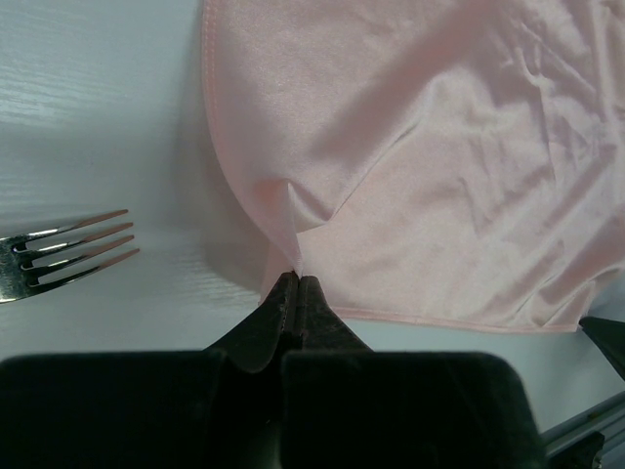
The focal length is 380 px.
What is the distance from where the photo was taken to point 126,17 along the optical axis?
0.516 ft

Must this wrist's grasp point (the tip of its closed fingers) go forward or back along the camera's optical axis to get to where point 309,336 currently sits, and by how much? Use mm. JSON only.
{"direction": "back", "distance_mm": 64}

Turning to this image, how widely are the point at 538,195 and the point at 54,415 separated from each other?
1.212 feet

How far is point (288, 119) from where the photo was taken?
0.199 meters

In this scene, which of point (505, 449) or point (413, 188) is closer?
point (505, 449)

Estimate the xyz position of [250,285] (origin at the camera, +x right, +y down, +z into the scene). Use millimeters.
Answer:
(-36, 26, 214)

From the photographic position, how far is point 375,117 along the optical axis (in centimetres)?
22.5

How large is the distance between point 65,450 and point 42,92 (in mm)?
166

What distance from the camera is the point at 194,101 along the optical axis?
0.585ft

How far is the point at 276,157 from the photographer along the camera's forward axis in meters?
0.200

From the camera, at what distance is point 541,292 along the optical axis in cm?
36.9

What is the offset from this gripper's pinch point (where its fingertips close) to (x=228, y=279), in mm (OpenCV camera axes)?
(-41, 5, 57)

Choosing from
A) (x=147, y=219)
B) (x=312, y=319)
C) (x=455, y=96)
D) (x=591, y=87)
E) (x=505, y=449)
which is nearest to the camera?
(x=505, y=449)

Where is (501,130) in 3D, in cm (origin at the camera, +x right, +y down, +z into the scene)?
(13.9, -8.1, 28.2)

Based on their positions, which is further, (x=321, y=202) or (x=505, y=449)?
(x=321, y=202)

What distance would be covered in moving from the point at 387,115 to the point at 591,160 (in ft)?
0.817

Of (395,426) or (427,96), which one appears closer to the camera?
(395,426)

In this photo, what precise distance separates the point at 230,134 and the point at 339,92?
0.066 m

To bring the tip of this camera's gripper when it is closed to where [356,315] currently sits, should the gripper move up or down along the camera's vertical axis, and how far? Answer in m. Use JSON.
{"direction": "down", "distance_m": 0.034}

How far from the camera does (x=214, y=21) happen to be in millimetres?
172

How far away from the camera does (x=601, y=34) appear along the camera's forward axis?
0.304 metres

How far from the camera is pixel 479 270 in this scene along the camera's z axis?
1.015ft

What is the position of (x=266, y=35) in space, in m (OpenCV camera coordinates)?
(-0.024, -0.099, 0.185)

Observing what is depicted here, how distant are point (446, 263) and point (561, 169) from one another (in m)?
0.149

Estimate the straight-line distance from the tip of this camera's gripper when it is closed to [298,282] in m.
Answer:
0.017

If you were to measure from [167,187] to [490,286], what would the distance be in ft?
0.884

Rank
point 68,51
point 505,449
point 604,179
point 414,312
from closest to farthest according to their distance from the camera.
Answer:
point 505,449
point 68,51
point 414,312
point 604,179
